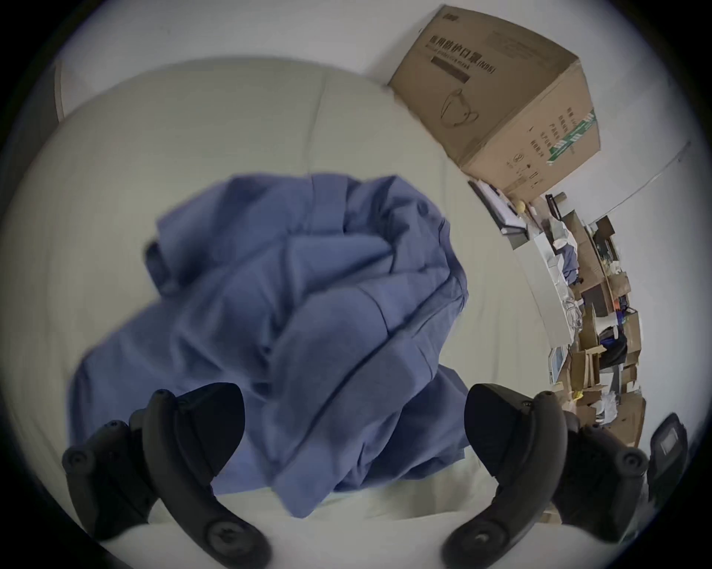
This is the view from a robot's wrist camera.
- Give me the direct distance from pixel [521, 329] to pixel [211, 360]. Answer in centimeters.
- 45.6 cm
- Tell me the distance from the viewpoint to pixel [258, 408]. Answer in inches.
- 4.6 in
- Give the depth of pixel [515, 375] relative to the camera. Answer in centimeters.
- 26.3 cm
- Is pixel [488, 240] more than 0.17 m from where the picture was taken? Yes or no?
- yes
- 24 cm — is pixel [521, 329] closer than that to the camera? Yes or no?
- no
